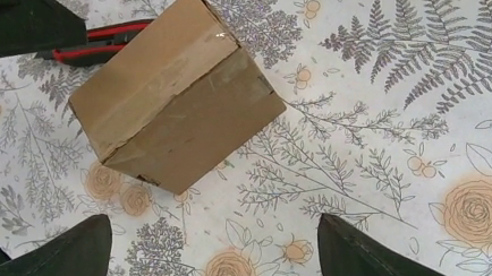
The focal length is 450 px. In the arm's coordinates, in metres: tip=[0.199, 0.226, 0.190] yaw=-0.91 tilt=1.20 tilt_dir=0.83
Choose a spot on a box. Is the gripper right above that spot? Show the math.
Box: pixel (184, 95)
Where the gripper would land: (320, 264)
Gap right in the picture ≈ -0.052 m
Gap up in the picture ≈ 0.090 m
Picture right, in the arm's axes = (cos(yaw), sin(yaw)) = (cos(-0.91), sin(-0.91)) = (0.614, -0.790)
Picture up, in the arm's axes = (-sin(yaw), cos(yaw)) = (0.790, 0.614)
Move = gap right · picture right + gap up · picture up = -0.052 · (0.614, -0.790) + 0.090 · (0.790, 0.614) = (0.039, 0.096) m
New position = tip + move = (0.199, 0.226) + (0.039, 0.096) = (0.238, 0.322) m
Distance to move = √(0.039² + 0.096²) = 0.104 m
Lined up (within 0.02 m)? 0.104 ≥ 0.02, so no
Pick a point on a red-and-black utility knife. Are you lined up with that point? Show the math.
Red-and-black utility knife: pixel (105, 41)
Where the gripper would land: (320, 264)
Gap right in the picture ≈ -0.181 m
Gap up in the picture ≈ 0.208 m
Picture right, in the arm's axes = (cos(yaw), sin(yaw)) = (cos(-0.91), sin(-0.91)) = (0.614, -0.790)
Picture up, in the arm's axes = (-sin(yaw), cos(yaw)) = (0.790, 0.614)
Move = gap right · picture right + gap up · picture up = -0.181 · (0.614, -0.790) + 0.208 · (0.790, 0.614) = (0.053, 0.271) m
New position = tip + move = (0.199, 0.226) + (0.053, 0.271) = (0.252, 0.497) m
Distance to move = √(0.053² + 0.271²) = 0.276 m
Lined up (within 0.02 m)? 0.276 ≥ 0.02, so no
